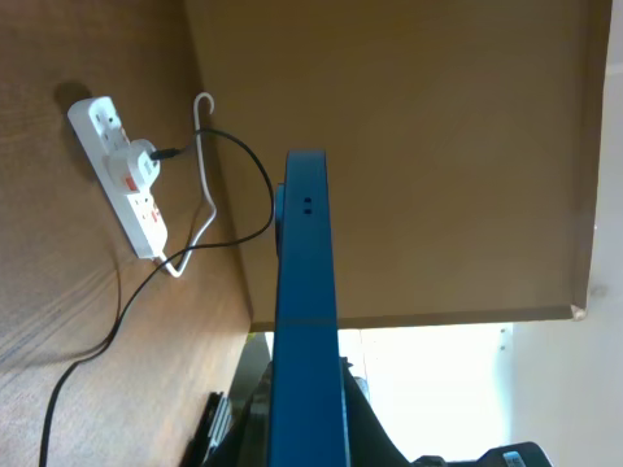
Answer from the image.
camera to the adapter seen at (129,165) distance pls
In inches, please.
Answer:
18.2 in
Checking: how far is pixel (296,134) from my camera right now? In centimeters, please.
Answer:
89.4 cm
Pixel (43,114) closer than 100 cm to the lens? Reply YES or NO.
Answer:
YES
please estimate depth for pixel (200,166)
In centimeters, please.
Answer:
81.3 cm
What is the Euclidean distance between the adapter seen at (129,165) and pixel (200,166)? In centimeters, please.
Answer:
35.6 cm
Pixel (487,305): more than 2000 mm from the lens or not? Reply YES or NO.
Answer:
NO
